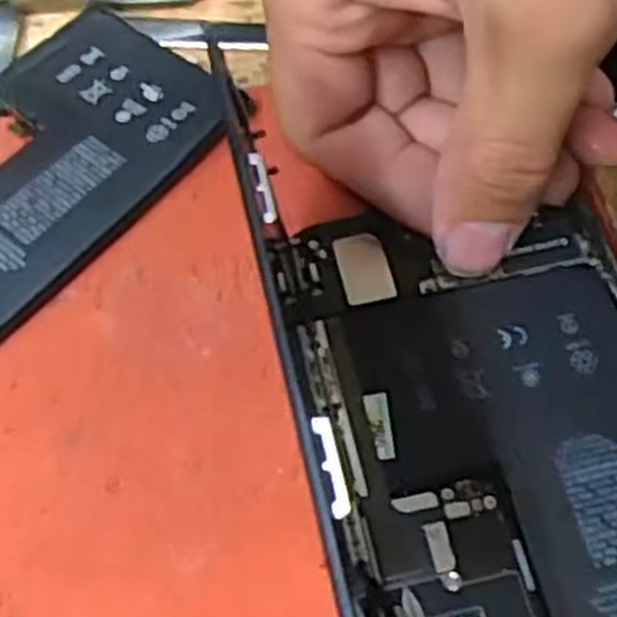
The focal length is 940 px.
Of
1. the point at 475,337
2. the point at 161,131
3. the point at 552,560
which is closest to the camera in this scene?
the point at 552,560

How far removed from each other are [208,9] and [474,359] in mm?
141

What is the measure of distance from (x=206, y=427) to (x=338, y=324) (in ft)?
0.124

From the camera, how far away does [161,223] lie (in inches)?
9.33

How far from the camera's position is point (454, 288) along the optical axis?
0.222 metres

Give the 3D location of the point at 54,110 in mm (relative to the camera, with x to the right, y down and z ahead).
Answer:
(-68, -53, 252)

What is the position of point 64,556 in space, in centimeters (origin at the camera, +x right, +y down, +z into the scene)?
(-5.1, 5.1, 20.0)

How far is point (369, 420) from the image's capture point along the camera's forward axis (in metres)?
0.206

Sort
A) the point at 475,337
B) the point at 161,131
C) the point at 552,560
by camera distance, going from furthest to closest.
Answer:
the point at 161,131, the point at 475,337, the point at 552,560

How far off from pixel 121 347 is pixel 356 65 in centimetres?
8.5

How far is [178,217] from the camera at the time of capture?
0.237m

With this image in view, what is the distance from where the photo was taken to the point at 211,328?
0.224m

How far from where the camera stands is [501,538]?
193mm

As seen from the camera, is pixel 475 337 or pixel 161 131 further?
pixel 161 131

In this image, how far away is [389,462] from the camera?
0.202 meters

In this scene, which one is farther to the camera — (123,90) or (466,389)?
(123,90)

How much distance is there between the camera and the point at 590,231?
8.96 inches

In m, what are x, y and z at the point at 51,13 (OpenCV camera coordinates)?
(-0.078, -0.089, 0.282)

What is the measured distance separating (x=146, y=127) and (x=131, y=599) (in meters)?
0.118

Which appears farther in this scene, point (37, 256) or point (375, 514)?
point (37, 256)

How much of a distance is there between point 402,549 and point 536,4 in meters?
0.110

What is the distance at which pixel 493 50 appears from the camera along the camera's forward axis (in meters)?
0.185

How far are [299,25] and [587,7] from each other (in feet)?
0.199
